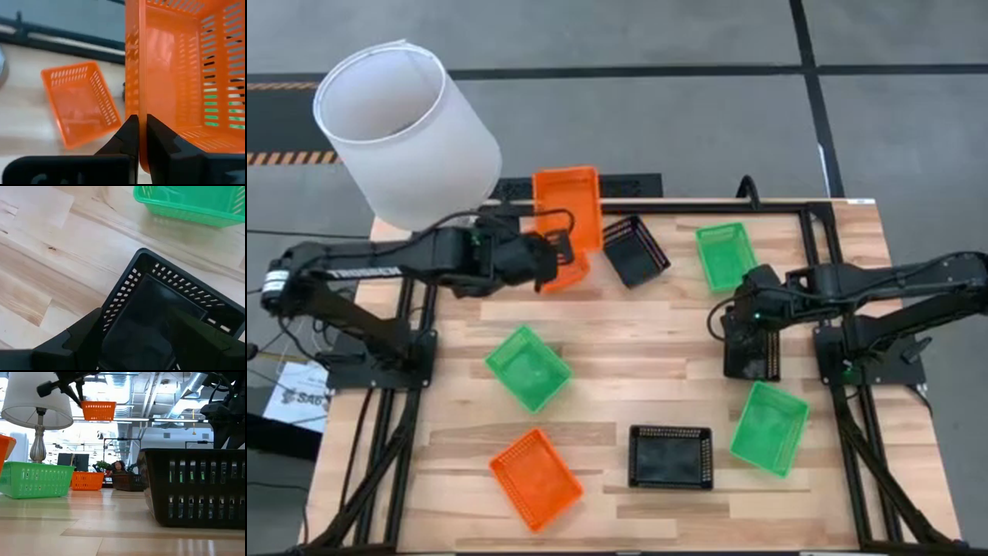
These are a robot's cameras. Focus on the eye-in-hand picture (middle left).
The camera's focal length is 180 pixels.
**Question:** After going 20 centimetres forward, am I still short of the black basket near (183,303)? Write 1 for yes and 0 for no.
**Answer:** 0

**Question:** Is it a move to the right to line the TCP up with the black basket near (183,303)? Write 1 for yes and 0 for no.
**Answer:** 1

